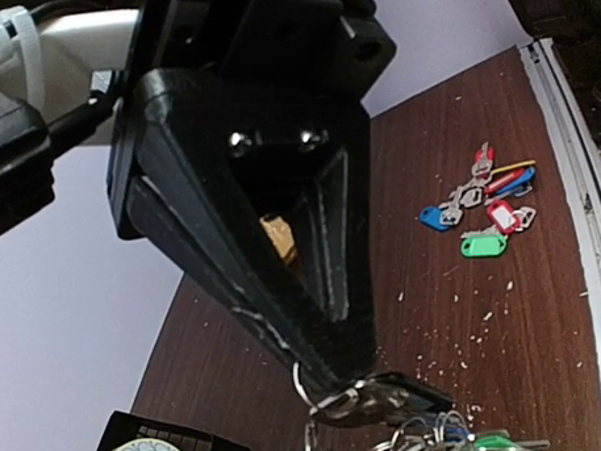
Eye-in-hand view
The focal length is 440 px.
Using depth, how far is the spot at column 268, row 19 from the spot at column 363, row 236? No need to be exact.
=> Roughly 60 mm.
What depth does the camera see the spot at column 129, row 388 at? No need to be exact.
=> Roughly 706 mm.
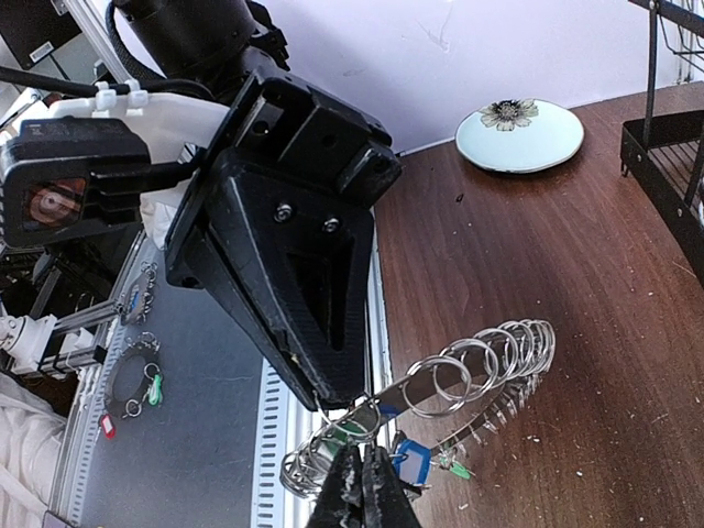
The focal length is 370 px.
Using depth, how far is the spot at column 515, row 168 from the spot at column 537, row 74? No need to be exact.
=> Roughly 243 mm.
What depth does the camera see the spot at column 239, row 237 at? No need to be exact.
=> Roughly 113 mm.
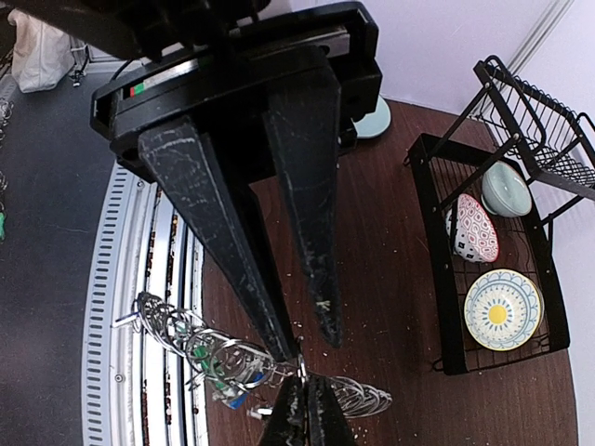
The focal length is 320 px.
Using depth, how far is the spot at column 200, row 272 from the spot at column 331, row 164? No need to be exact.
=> Roughly 355 mm.
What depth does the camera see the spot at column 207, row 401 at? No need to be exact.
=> Roughly 322 mm.
